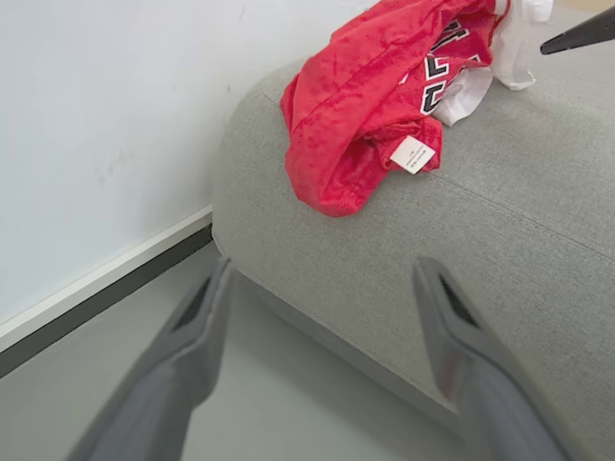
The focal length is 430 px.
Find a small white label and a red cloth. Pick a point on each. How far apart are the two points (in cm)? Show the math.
Small white label: at (413, 153), depth ≈ 36.2 cm
Red cloth: at (353, 107), depth ≈ 37.0 cm
Gap across the image ≈ 6.4 cm
Depth gap = 37.0 - 36.2 = 0.8 cm
Straight-line distance = √(gap across the image² + depth gap²) = √(6.4² + 0.8²) = 6.4 cm
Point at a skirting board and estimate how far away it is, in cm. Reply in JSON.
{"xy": [128, 260], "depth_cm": 59.5}
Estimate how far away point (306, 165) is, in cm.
38.6
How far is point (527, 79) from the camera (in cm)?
44.9
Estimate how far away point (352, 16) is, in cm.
79.4
